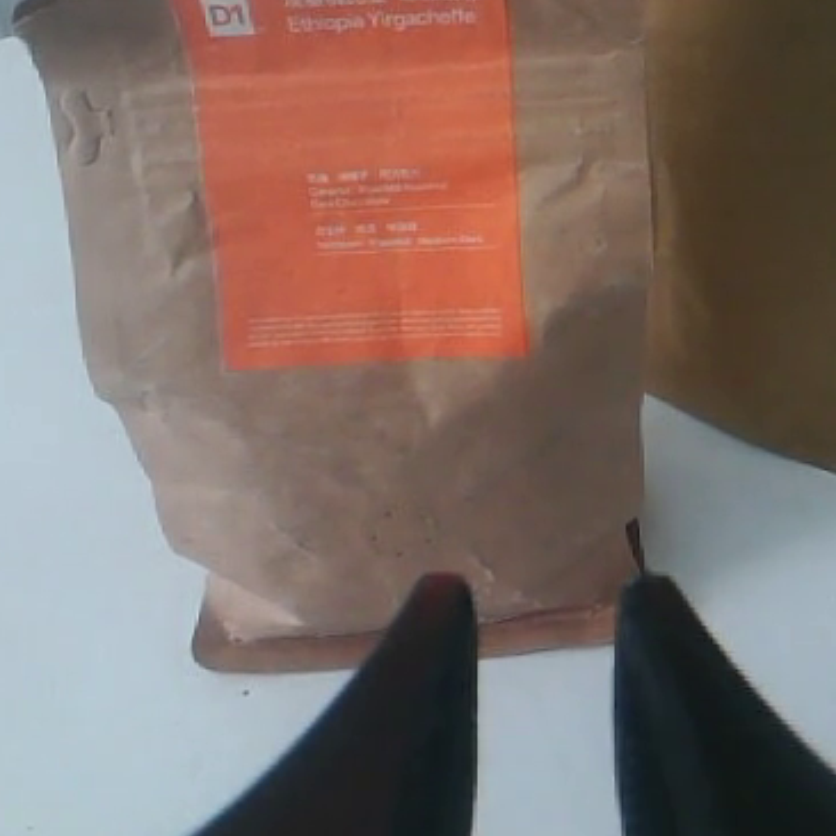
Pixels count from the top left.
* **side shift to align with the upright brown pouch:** left: 3.8 cm
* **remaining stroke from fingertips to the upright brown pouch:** 12.8 cm
